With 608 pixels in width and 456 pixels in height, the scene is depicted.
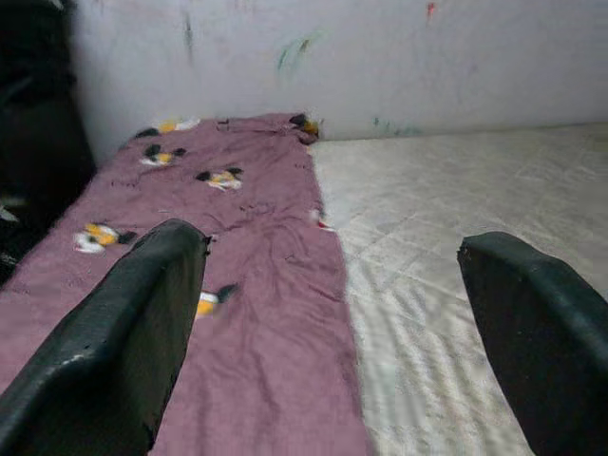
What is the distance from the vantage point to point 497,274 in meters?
0.085

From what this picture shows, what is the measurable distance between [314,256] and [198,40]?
0.842 meters

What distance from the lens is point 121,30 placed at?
116.6cm

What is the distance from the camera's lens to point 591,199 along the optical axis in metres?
0.926

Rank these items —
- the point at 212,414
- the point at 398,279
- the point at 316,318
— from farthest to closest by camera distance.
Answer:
the point at 398,279 > the point at 316,318 > the point at 212,414

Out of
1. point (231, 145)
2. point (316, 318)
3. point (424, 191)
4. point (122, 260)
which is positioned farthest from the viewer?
point (231, 145)

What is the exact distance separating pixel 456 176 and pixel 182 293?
1.085 meters

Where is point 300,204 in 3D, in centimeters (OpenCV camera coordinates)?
(-1.1, -4.2, 90.5)

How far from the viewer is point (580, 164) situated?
3.581 feet

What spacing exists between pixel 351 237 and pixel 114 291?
774 millimetres

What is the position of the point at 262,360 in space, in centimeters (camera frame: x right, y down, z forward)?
(-5.9, 18.9, 53.4)

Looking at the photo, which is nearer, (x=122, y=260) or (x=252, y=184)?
(x=122, y=260)

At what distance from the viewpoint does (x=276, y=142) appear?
1220 mm

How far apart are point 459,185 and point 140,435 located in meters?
1.047

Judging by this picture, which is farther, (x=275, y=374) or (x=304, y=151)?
(x=304, y=151)

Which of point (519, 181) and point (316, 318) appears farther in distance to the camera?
point (519, 181)

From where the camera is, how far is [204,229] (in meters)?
0.841

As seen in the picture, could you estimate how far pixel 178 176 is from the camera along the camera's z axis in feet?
3.470

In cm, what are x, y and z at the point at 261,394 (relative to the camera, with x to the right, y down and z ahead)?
(-5.5, 21.7, 48.9)

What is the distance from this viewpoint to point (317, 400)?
0.473m

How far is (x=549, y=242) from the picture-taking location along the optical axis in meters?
0.780

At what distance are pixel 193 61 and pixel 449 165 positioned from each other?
847 millimetres

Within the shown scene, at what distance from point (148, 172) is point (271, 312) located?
66.3 centimetres
